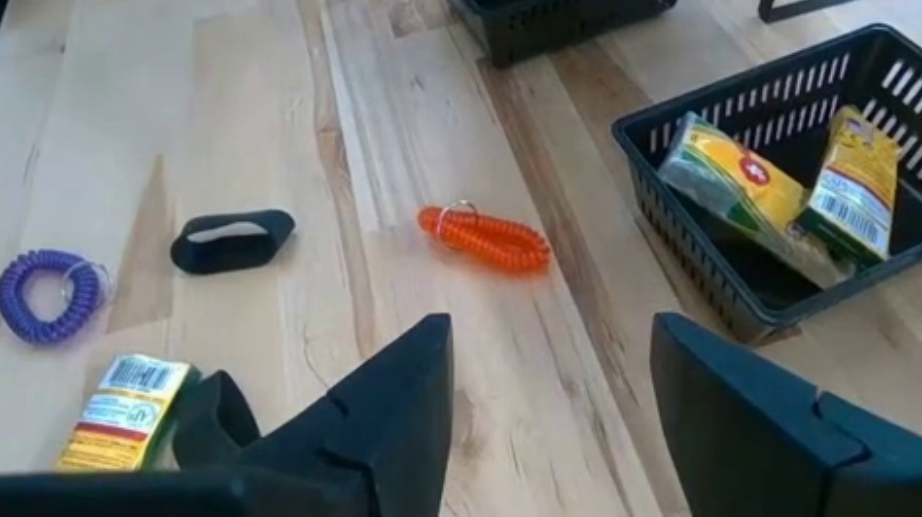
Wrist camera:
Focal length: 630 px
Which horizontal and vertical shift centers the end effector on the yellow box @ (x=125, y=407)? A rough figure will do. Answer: The offset is 164 millimetres to the left and 102 millimetres down.
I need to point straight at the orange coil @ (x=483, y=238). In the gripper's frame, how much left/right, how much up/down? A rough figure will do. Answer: To center the orange coil @ (x=483, y=238) on the tool axis, the gripper moves 21 millimetres to the left and 55 millimetres down.
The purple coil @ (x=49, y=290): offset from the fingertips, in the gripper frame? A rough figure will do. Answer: The hand-frame displacement from the fingertips to the purple coil @ (x=49, y=290) is 236 millimetres to the left, 83 millimetres down and 182 millimetres forward.
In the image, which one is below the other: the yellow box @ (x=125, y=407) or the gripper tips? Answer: The yellow box @ (x=125, y=407) appears below the gripper tips in the image.
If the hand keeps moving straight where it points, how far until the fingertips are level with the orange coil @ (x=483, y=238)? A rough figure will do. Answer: Around 184 millimetres to go.
